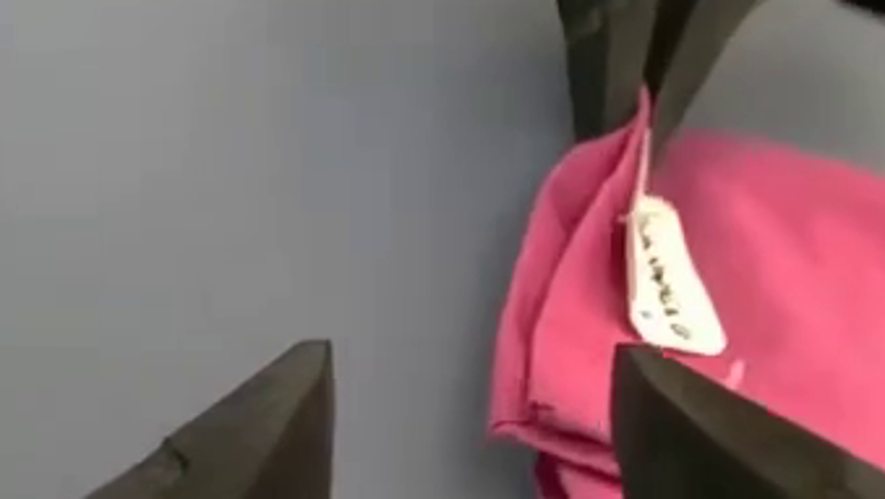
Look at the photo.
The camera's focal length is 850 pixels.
Q1. Please say distance from gripper finger tip until the towel at [865, 340]. Measure in centimetres. Number only.
A1. 12.2

